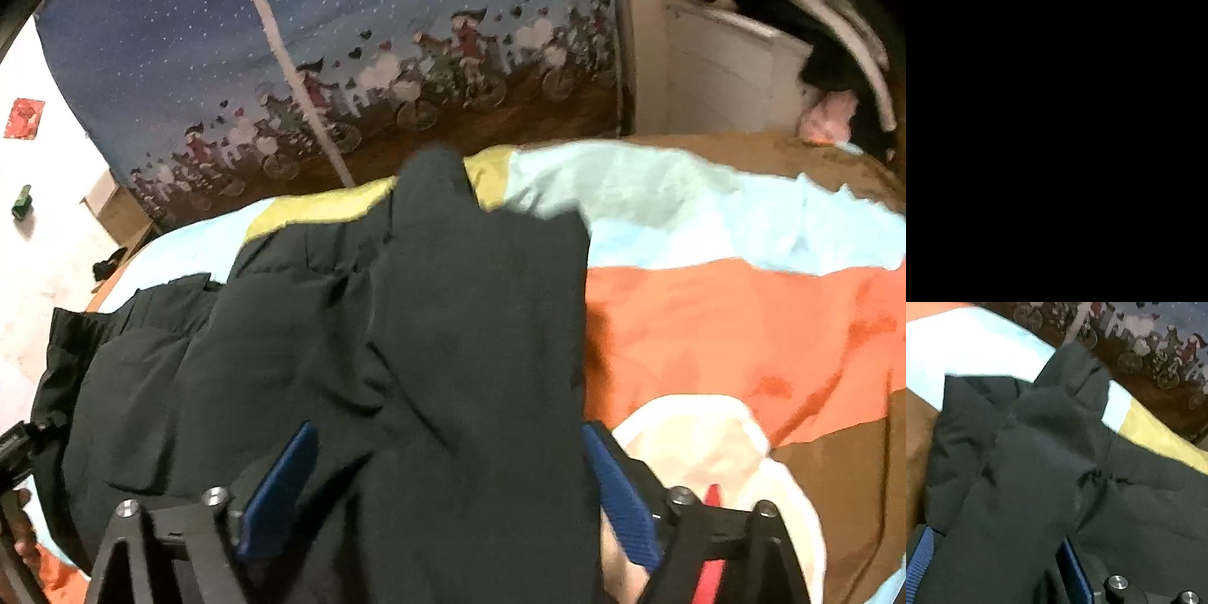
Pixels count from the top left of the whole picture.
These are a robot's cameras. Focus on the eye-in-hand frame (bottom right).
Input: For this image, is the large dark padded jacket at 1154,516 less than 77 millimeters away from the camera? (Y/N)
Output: N
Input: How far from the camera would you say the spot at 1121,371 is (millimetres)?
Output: 889 millimeters
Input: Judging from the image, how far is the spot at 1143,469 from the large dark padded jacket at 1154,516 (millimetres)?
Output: 47 millimeters
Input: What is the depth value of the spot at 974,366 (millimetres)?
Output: 274 millimeters
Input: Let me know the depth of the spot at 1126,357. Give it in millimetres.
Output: 842 millimeters
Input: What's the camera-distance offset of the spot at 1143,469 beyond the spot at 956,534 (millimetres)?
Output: 122 millimeters
